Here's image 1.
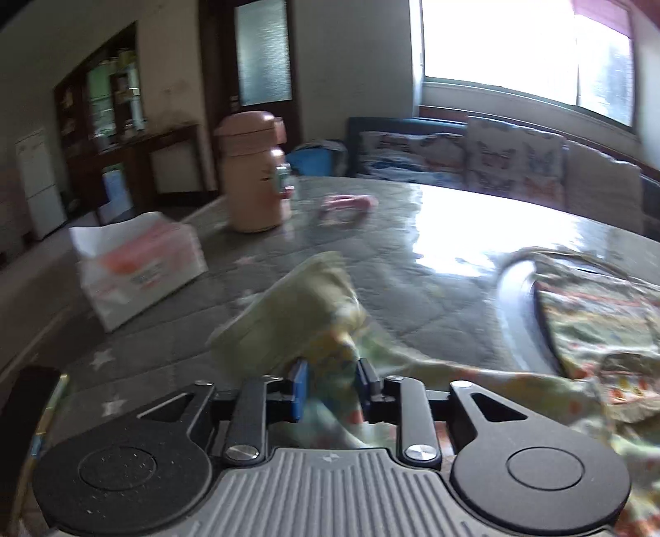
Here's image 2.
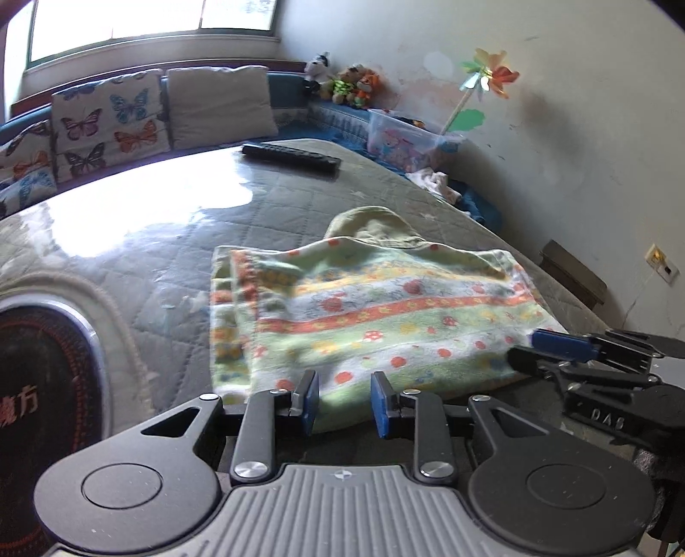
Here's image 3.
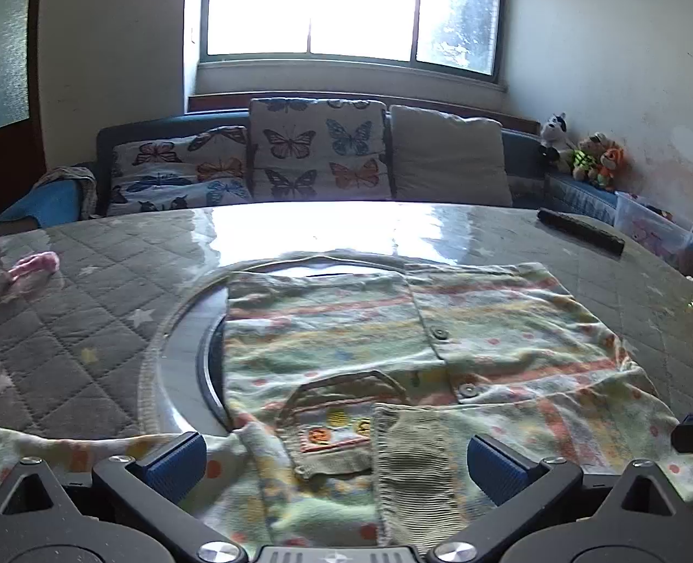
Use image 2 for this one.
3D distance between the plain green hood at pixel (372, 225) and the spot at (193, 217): 7.7 inches
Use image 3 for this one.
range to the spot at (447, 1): 94.4 inches
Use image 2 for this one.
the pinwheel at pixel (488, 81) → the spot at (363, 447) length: 59.2 inches
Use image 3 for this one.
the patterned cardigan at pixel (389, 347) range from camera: 11.8 inches
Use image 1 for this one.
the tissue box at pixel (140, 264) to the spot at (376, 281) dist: 8.8 inches
